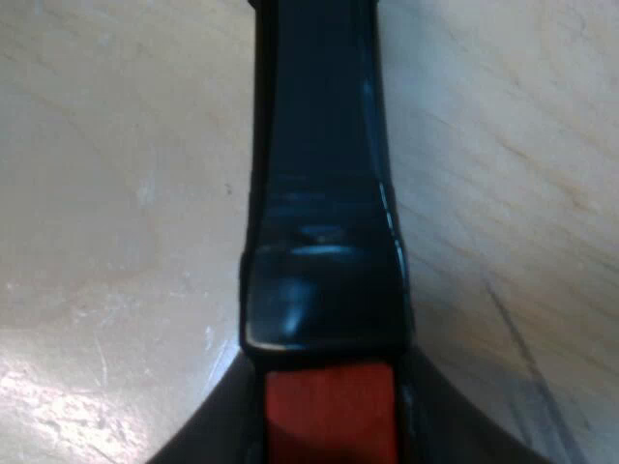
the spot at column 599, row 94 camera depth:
0.143 metres.
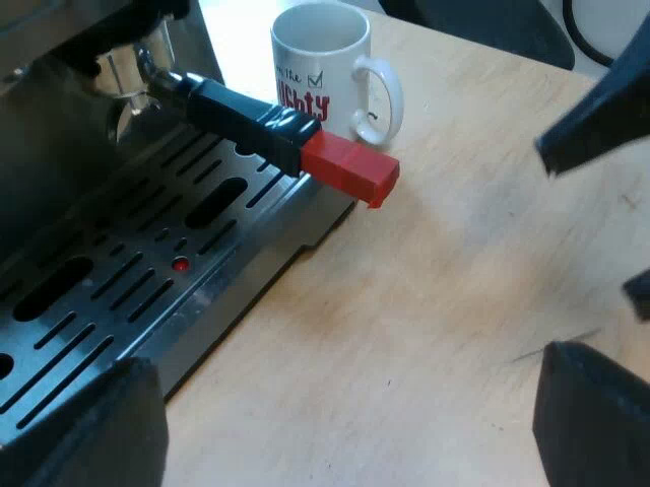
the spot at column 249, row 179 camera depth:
0.437 metres.
